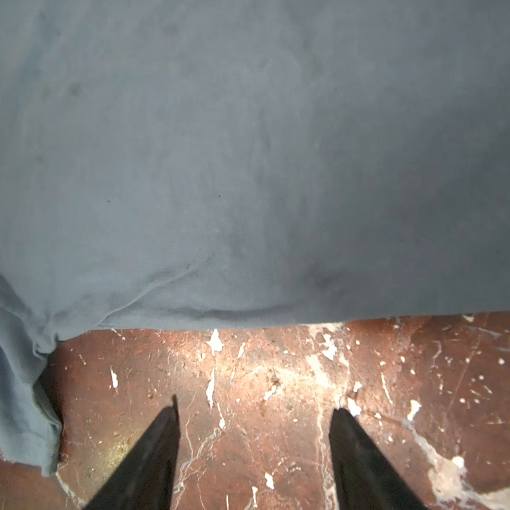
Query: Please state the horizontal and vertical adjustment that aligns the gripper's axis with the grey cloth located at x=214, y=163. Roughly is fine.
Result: Left: 18 mm, up: 59 mm.
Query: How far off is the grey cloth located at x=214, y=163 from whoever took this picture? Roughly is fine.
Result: ~160 mm.
